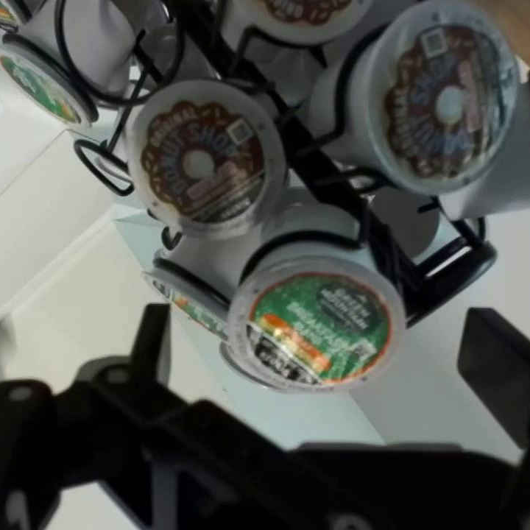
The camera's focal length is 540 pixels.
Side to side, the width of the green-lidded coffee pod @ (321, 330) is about 5 cm.
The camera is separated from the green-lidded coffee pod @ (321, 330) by 15 cm.
